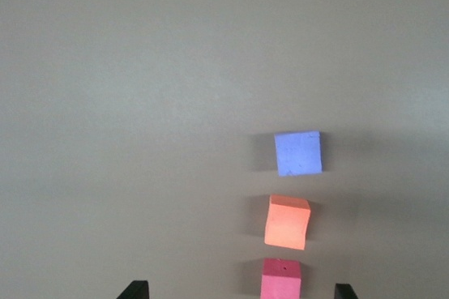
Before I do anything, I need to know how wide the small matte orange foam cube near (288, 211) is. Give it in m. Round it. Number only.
0.06

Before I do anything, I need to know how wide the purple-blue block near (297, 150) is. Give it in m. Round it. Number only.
0.06

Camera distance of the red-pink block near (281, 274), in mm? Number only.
490

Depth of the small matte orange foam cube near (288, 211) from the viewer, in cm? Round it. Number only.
46

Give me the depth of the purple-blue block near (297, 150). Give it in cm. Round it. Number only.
44

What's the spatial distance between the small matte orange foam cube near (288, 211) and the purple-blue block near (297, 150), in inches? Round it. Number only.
4

